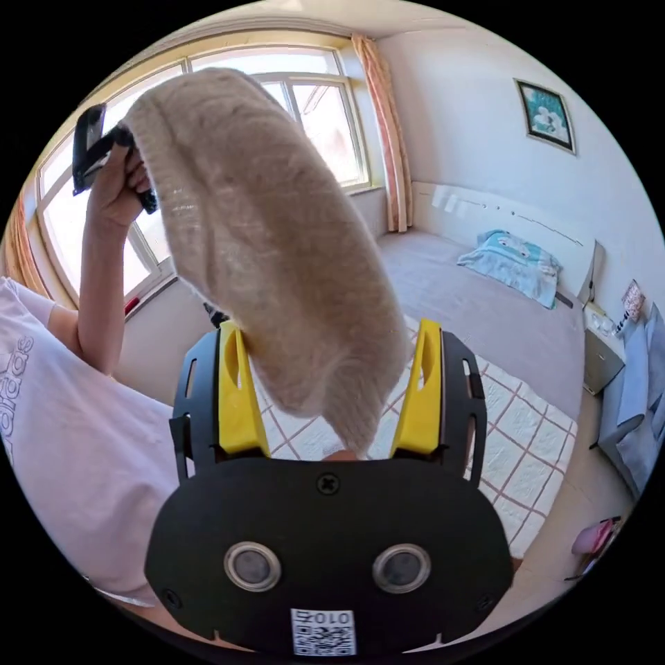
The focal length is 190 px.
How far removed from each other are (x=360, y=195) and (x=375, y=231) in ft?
1.18

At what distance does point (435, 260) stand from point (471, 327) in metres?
0.70

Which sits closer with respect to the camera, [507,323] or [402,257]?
[507,323]

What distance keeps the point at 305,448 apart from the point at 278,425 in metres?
0.15

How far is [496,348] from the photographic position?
0.71 metres

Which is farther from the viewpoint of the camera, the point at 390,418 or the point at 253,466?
the point at 390,418

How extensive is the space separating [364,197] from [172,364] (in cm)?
204.1

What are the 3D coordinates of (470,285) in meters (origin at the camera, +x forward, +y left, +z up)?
(1.020, -0.857, 0.337)

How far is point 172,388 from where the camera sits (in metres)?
1.17

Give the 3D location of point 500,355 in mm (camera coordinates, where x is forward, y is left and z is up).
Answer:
(680, -747, -73)

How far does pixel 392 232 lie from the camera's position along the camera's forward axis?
171.2cm

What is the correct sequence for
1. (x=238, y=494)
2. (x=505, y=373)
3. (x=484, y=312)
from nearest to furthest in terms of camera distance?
(x=238, y=494)
(x=505, y=373)
(x=484, y=312)

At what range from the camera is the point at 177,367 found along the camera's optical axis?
114.8cm

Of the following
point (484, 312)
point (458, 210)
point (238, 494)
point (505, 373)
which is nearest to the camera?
point (238, 494)

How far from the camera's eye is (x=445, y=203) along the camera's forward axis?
4.501ft

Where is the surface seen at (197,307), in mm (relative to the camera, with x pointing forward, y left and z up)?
(1090, 901, 212)

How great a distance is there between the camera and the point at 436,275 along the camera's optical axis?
3.733 feet

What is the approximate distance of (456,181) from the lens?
1181mm

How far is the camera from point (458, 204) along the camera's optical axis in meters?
1.29

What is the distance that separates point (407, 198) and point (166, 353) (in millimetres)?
2449

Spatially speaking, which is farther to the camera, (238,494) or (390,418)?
(390,418)

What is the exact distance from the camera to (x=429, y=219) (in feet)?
5.17

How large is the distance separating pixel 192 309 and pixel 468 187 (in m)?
2.38
